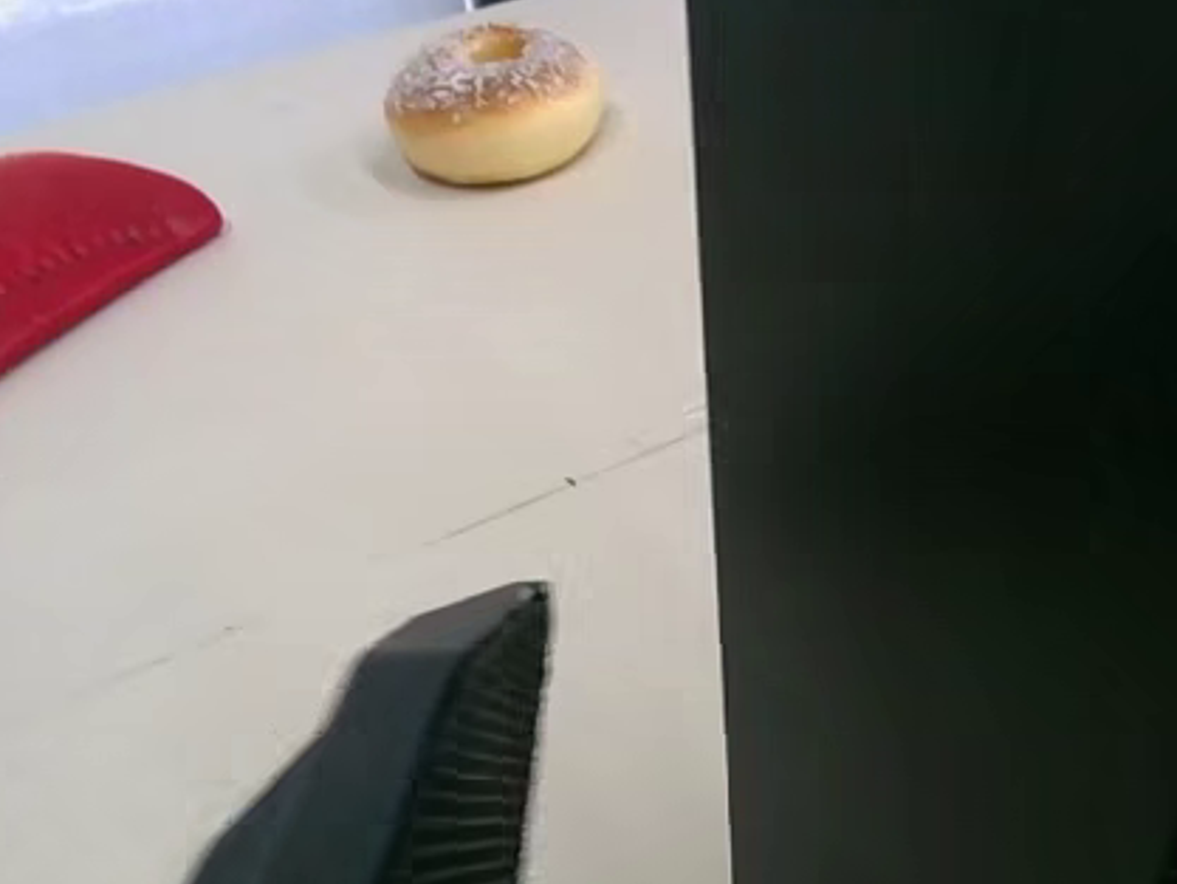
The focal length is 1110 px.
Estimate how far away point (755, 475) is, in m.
0.091
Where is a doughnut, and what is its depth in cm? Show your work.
Position in the image: (498, 100)
Endpoints: (385, 103), (602, 103)
Apparent size = 602 - 385 = 217 px
Physical size: about 7.8 cm
Depth = focal length * physical size / apparent size = 1110 * 7.8 / 217 = 39.9 cm
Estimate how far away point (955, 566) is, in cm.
7.7
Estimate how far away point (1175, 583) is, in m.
0.064
